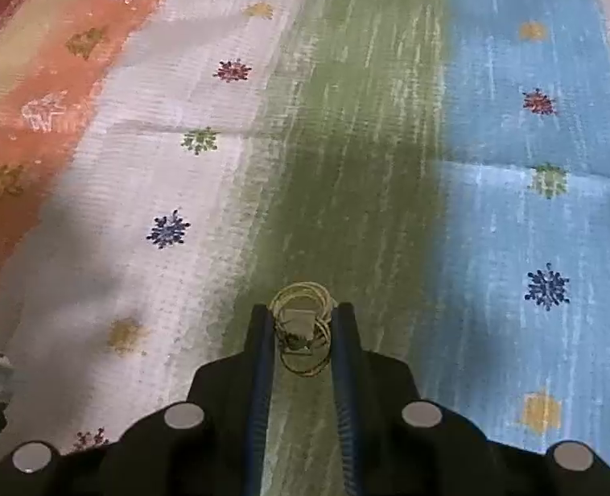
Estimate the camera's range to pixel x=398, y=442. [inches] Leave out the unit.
3.1
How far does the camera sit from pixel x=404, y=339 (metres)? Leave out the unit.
0.213
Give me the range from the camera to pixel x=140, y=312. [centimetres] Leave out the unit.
23.1
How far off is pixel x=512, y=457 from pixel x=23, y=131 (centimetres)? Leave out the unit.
33.9
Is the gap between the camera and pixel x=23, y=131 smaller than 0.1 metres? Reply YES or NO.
NO
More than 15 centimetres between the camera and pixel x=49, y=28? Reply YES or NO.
YES
